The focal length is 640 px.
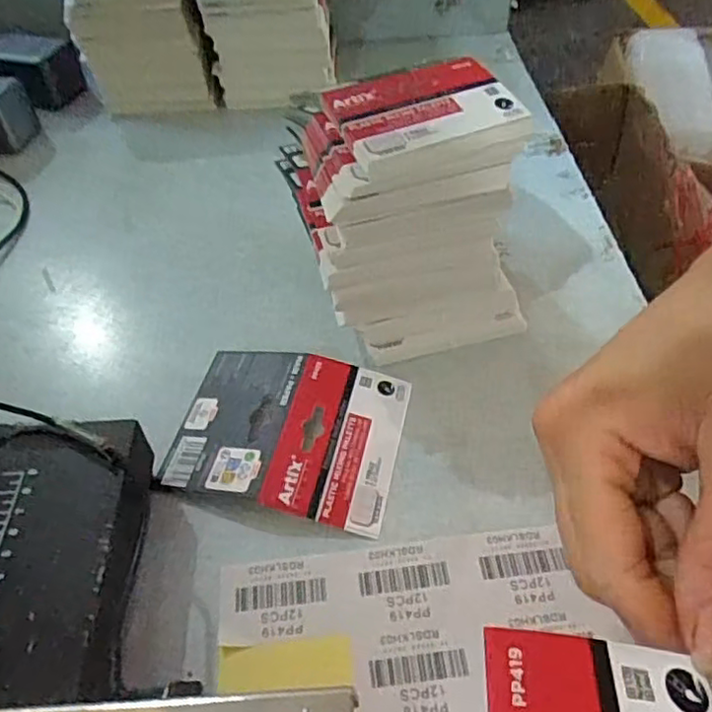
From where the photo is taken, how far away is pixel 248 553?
32.9 centimetres

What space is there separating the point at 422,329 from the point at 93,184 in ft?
1.083

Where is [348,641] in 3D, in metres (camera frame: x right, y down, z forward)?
(-0.003, 0.131, 0.302)

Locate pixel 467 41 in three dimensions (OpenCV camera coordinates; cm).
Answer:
(12.6, -35.3, 71.2)

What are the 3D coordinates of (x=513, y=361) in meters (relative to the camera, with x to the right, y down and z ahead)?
(0.100, 0.003, 0.412)

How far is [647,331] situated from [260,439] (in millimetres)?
229

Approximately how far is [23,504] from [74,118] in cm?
44.7

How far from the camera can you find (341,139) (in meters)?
0.342

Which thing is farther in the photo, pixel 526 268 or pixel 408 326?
pixel 526 268

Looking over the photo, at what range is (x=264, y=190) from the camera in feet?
1.735

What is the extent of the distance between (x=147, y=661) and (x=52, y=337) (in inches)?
9.03

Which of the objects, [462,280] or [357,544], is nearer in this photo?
[357,544]

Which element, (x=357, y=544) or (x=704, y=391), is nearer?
(x=704, y=391)

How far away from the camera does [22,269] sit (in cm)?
47.6

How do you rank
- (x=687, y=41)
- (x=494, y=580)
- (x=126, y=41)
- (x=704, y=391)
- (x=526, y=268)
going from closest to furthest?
(x=704, y=391), (x=494, y=580), (x=526, y=268), (x=126, y=41), (x=687, y=41)

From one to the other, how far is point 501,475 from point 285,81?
1.400ft

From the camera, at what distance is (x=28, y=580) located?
278 mm

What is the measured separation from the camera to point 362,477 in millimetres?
353

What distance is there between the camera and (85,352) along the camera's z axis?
1.392 ft

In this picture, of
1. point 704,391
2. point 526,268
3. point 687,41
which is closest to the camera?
point 704,391

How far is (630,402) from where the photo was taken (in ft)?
0.586

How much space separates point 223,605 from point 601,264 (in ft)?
1.102

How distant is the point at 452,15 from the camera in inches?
27.39
